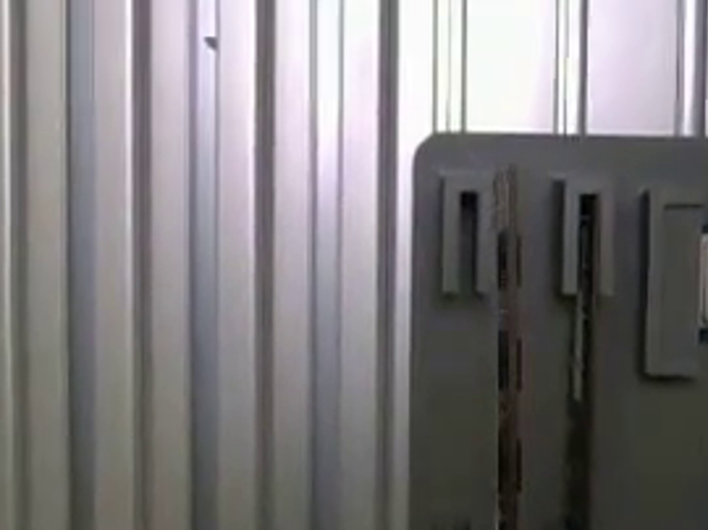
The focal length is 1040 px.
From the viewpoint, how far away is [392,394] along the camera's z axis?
337 mm

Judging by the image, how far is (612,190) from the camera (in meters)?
0.300

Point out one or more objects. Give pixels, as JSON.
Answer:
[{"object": "ram", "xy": [507, 428]}]

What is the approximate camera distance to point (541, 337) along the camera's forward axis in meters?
0.325

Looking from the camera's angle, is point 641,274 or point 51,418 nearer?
point 641,274

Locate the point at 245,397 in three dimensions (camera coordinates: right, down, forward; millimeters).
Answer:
(-35, 43, 341)

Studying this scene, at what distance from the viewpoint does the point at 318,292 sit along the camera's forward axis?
33.9 centimetres

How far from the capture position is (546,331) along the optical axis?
324mm

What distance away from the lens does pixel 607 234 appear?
30.1 centimetres

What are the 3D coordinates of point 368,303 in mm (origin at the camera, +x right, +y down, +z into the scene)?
(5, 12, 337)

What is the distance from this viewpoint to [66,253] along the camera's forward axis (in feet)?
1.126

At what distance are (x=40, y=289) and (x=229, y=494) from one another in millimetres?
90

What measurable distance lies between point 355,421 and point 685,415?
0.349 ft

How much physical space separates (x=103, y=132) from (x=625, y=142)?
167 millimetres

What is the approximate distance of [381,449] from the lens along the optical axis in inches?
13.37

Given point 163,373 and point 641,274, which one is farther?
point 163,373

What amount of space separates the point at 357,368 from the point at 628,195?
10.3 cm
